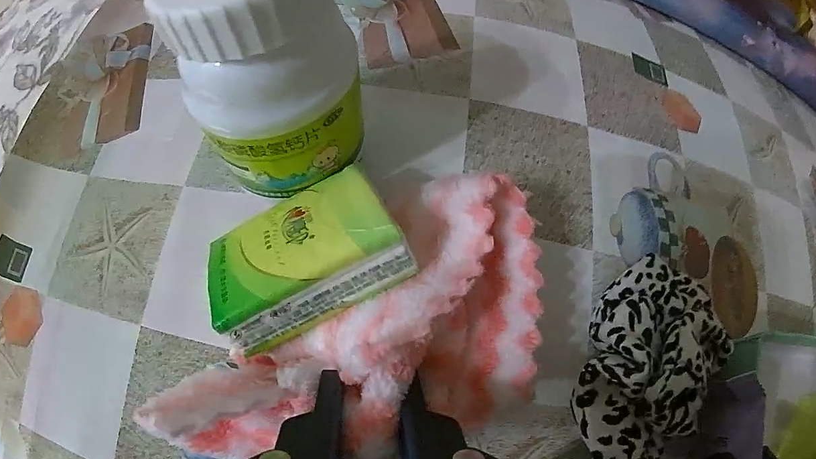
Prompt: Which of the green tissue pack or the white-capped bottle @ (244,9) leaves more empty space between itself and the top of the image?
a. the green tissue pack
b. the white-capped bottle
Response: a

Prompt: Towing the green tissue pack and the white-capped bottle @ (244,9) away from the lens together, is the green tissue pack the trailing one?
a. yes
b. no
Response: b

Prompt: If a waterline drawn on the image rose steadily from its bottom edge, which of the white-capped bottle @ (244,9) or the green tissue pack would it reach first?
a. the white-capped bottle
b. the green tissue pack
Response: b

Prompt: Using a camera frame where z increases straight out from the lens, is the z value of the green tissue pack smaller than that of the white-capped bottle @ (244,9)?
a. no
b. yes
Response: a

